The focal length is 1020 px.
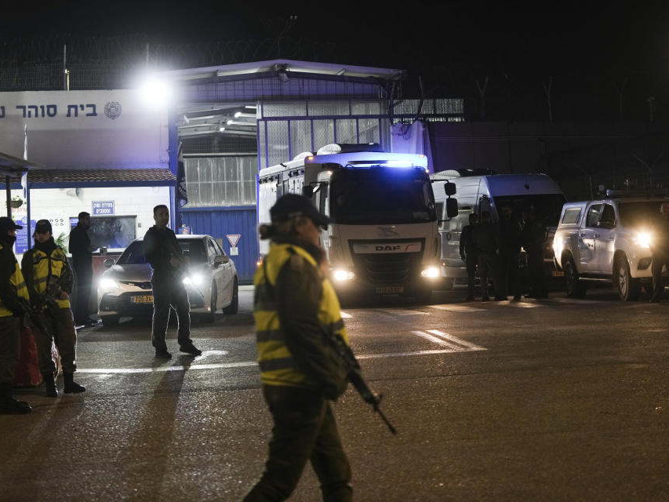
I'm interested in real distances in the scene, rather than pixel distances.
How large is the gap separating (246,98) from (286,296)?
30.9 meters

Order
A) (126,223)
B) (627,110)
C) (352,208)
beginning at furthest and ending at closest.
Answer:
(627,110) → (126,223) → (352,208)

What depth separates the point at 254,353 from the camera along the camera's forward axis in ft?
43.1

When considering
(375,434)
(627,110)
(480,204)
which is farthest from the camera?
(627,110)

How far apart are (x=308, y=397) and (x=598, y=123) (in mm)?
34511

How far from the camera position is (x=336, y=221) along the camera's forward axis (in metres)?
20.1

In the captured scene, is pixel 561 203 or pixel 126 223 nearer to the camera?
pixel 561 203

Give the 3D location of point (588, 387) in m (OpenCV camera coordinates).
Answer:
(2.32, 1.25, 9.30)

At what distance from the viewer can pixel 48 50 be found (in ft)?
99.8

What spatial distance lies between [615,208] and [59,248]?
12.1m

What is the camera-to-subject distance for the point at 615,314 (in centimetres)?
1605

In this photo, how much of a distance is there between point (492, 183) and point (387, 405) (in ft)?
50.5

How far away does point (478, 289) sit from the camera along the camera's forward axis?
2563cm

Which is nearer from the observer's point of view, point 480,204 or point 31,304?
point 31,304

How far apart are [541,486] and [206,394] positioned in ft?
15.2

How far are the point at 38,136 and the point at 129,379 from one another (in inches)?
785

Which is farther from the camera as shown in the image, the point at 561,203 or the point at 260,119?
the point at 260,119

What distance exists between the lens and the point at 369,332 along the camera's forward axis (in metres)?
15.0

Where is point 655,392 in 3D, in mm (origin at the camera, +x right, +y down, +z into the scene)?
(2808, 1239, 8924)

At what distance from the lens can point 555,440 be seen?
7.19m

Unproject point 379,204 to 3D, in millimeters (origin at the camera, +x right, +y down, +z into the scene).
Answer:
(892, -931, 20412)

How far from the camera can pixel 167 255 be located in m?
12.9

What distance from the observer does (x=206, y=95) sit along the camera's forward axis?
34.5 m
